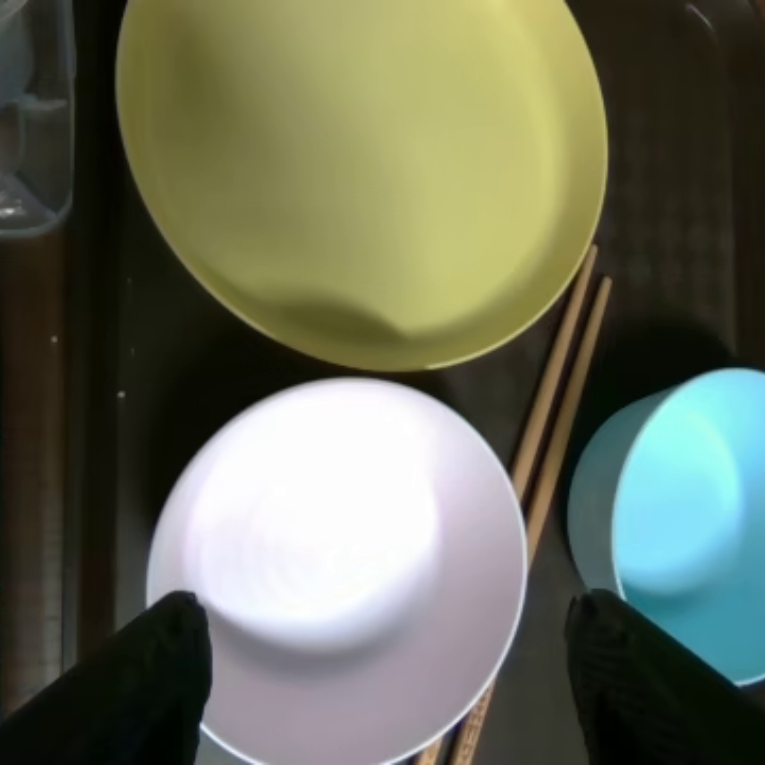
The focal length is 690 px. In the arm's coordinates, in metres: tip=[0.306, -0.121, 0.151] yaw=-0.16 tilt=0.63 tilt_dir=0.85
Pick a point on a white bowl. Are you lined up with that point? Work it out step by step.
White bowl: pixel (338, 540)
Spot straight below the gripper: (223, 508)
Error right in the picture ~ 0.043 m
Error up in the picture ~ -0.013 m
Picture right, in the arm's axes = (cos(yaw), sin(yaw)) = (cos(-0.16), sin(-0.16)) = (0.987, -0.159)
Picture up, in the arm's axes = (-sin(yaw), cos(yaw)) = (0.159, 0.987)
Move = error right * picture right + error up * picture up = 0.043 * (0.987, -0.159) + (-0.013) * (0.159, 0.987) = (0.040, -0.020) m
Goal = tip + move = (0.306, -0.121) + (0.040, -0.020) = (0.346, -0.141) m
Length of the move = sqrt(0.040**2 + (-0.020)**2) = 0.045 m
Lined up (within 0.02 m)? 0.045 >= 0.02, so no
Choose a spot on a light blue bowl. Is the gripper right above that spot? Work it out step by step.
Light blue bowl: pixel (710, 498)
Spot straight below the gripper: (223, 508)
Error right in the picture ~ 0.217 m
Error up in the picture ~ -0.003 m
Picture right, in the arm's axes = (cos(yaw), sin(yaw)) = (cos(-0.16), sin(-0.16)) = (0.987, -0.159)
Picture up, in the arm's axes = (-sin(yaw), cos(yaw)) = (0.159, 0.987)
Move = error right * picture right + error up * picture up = 0.217 * (0.987, -0.159) + (-0.003) * (0.159, 0.987) = (0.214, -0.037) m
Goal = tip + move = (0.306, -0.121) + (0.214, -0.037) = (0.520, -0.158) m
Length of the move = sqrt(0.214**2 + (-0.037)**2) = 0.217 m
Lined up (within 0.02 m)? 0.217 >= 0.02, so no
